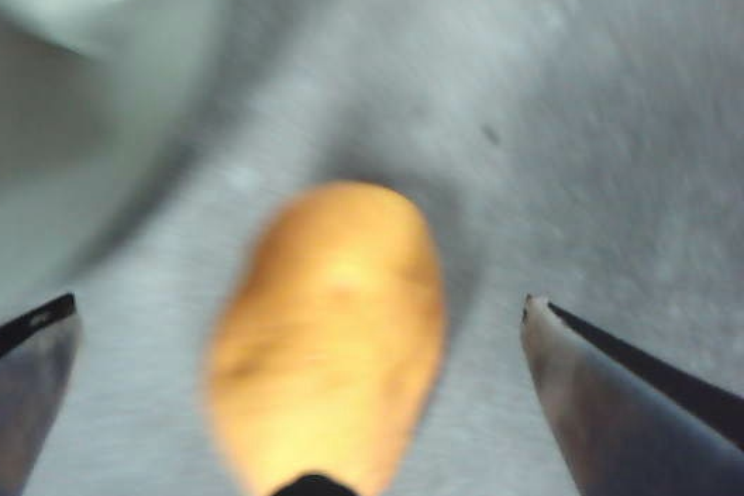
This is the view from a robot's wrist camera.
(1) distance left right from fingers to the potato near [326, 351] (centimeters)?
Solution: Right by 0.6 cm.
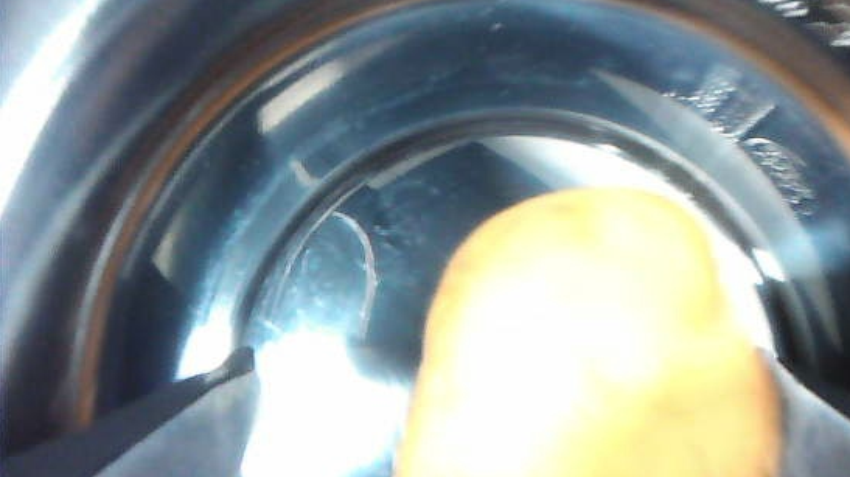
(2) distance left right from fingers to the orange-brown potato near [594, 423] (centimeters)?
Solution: Right by 1.2 cm.
